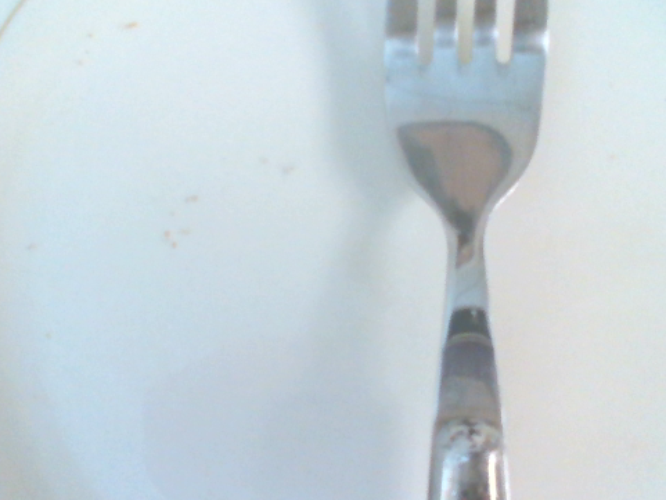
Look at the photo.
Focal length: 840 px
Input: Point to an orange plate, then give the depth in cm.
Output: can't see any orange plate
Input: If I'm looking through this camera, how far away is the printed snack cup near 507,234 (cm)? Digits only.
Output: no printed snack cup in this image
Input: How far away from the viewer does point 396,299 sit (cm)? Digits only.
Output: 16.9
Input: Point to a fork.
Output: 465,209
Input: Point to the white plate.
Output: 123,292
